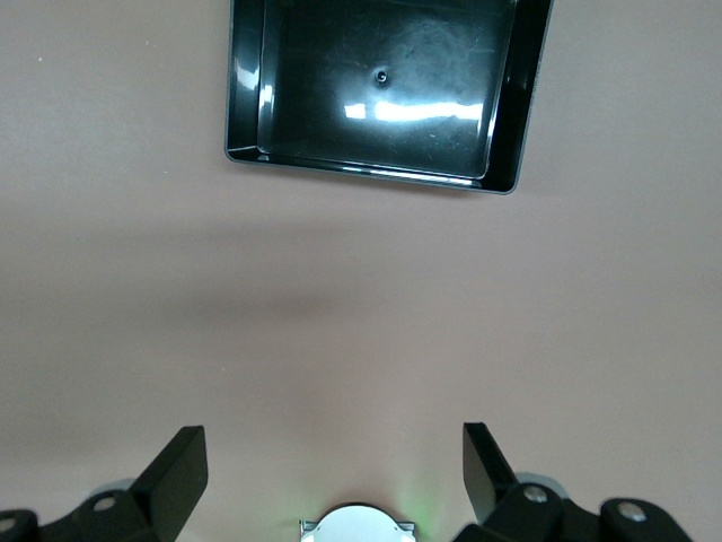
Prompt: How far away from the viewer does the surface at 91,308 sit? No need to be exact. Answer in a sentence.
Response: The camera is separated from the surface at 91,308 by 0.63 m.

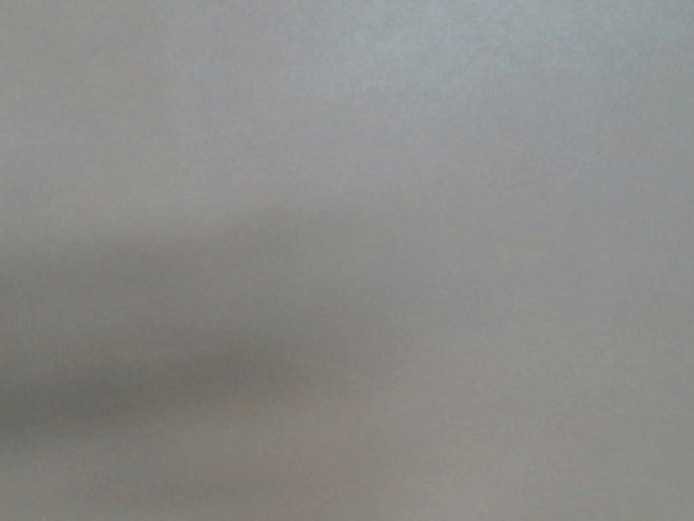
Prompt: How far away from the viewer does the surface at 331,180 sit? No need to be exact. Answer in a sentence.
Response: The camera is separated from the surface at 331,180 by 0.58 m.

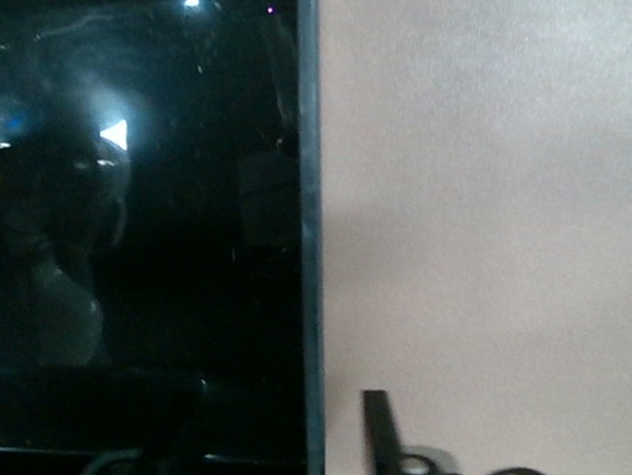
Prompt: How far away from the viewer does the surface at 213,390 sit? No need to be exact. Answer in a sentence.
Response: The camera is separated from the surface at 213,390 by 0.22 m.

